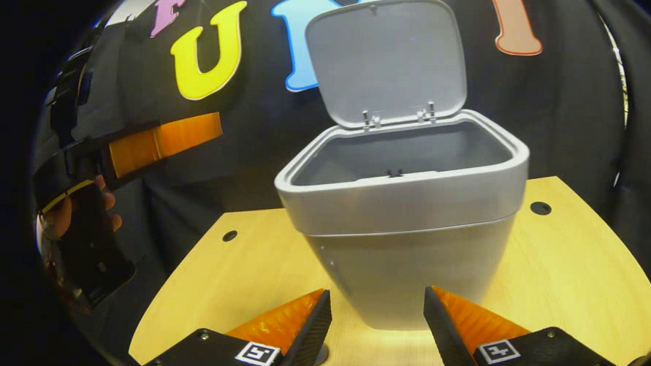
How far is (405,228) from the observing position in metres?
0.149

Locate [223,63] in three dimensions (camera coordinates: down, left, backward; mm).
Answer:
(-343, 280, -487)

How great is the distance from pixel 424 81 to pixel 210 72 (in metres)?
0.545

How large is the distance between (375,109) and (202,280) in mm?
577

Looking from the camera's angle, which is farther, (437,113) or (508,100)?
(508,100)

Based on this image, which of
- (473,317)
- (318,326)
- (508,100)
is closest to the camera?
(473,317)

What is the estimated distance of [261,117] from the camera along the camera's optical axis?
21.70 inches

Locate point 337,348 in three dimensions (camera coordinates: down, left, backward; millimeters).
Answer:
(270, -1, -259)

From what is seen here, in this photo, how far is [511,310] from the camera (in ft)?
0.665

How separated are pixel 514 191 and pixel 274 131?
53.5 cm

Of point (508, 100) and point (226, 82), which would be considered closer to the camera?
point (508, 100)

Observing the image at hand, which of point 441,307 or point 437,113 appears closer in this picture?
point 441,307

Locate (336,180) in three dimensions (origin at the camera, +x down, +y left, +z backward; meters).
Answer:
(-0.003, -0.014, -0.314)

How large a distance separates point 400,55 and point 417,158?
0.163 meters

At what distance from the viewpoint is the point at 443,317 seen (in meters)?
0.089

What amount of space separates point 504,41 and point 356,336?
0.702 meters

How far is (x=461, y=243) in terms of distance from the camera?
0.144m

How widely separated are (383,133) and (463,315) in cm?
26.0

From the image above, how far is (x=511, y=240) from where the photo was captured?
318mm

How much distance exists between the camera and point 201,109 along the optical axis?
580 mm

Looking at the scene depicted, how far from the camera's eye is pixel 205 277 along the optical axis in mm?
496

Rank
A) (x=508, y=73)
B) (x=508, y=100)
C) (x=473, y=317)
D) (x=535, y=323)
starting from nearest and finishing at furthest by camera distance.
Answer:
(x=473, y=317), (x=535, y=323), (x=508, y=73), (x=508, y=100)

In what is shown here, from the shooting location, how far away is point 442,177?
0.403ft
